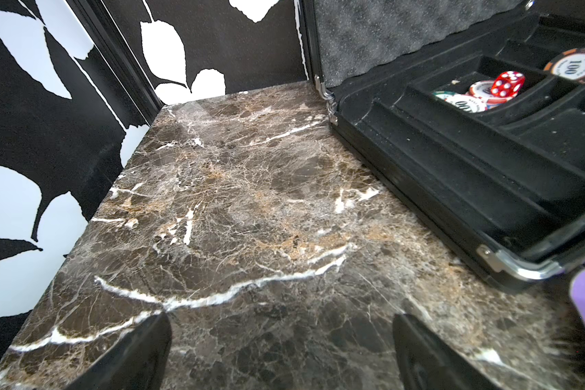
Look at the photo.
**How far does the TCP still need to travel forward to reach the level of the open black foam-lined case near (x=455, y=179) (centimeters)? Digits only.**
10.7

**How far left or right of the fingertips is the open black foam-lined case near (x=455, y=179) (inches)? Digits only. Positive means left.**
-5.5

